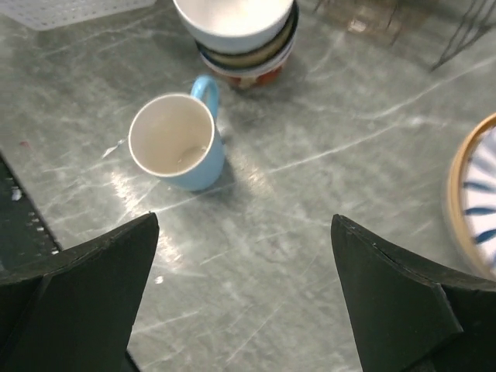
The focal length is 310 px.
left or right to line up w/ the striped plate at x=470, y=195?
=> I'm going with right.
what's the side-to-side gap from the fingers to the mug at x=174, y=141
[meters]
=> I'd say 0.085 meters to the left.
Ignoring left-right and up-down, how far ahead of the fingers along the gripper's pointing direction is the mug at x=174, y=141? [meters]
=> Approximately 0.174 meters.
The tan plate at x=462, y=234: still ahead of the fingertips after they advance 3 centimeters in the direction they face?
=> Yes.
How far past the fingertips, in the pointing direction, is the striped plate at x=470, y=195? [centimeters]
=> Looks like 10.0 centimeters.
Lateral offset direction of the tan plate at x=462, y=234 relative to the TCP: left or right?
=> Right.
